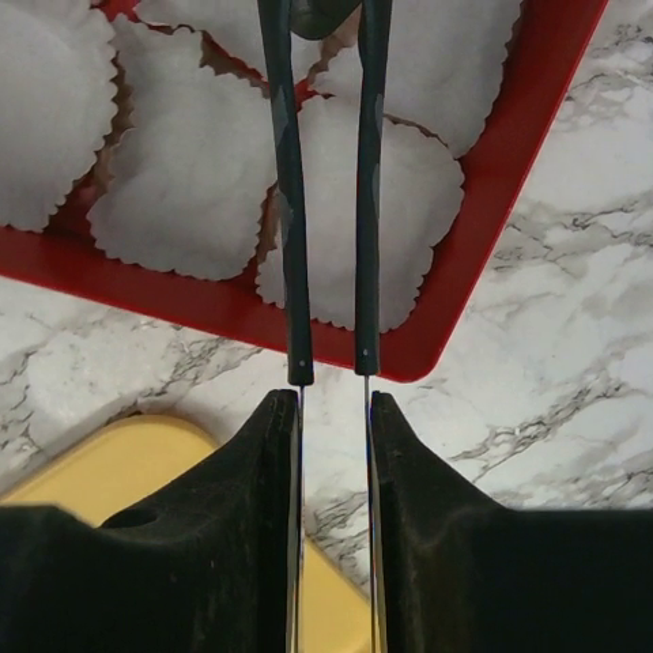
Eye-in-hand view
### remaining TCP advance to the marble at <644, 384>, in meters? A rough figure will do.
0.10 meters along the approach axis.

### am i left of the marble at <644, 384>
yes

